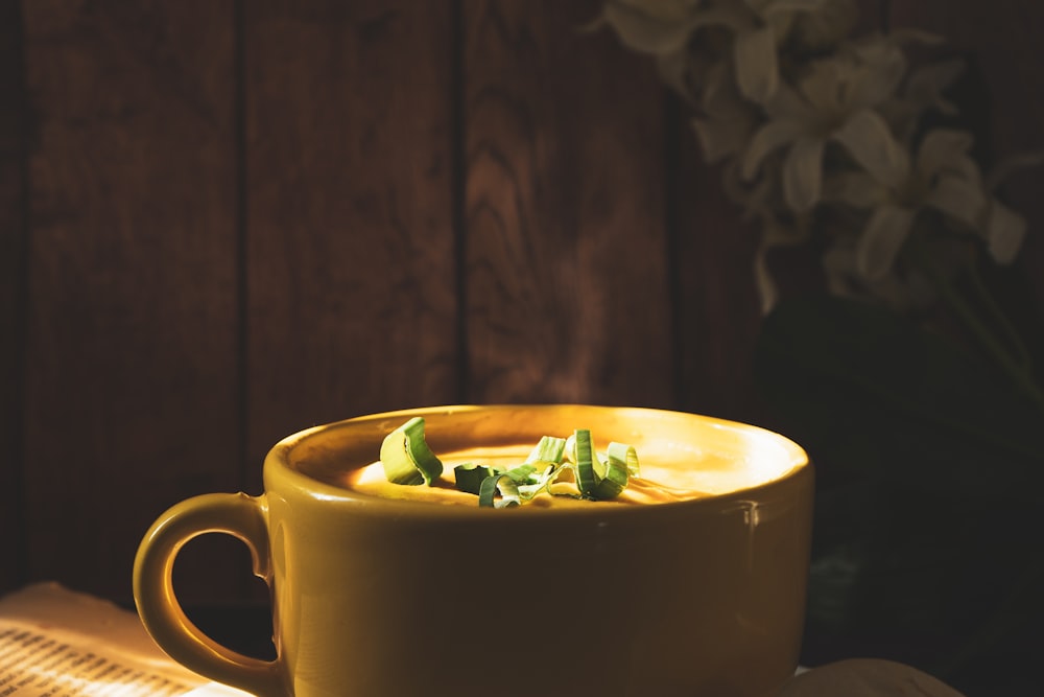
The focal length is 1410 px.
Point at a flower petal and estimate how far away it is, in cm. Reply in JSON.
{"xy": [874, 147], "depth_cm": 39.0}
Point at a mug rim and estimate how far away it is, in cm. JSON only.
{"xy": [568, 511], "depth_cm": 23.4}
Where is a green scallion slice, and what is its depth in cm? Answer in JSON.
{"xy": [409, 456], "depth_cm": 27.7}
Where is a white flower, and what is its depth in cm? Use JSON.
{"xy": [932, 191], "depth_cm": 39.7}
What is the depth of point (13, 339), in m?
0.47
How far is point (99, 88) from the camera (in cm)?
46.0
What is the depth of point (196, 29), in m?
0.46
